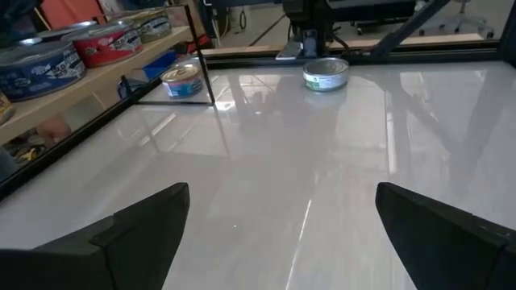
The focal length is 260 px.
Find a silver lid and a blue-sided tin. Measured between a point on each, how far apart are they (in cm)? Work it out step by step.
Silver lid: pixel (328, 65), depth ≈ 50.8 cm
Blue-sided tin: pixel (42, 68), depth ≈ 24.6 cm
Difference across the image ≈ 35.1 cm
Depth difference = 50.8 - 24.6 = 26.2 cm
Straight-line distance = sqrt(difference across the image^2 + depth difference^2) = sqrt(35.1^2 + 26.2^2) = 43.8 cm
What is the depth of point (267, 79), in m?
0.575
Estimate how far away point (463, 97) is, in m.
0.403
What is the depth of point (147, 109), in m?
0.554
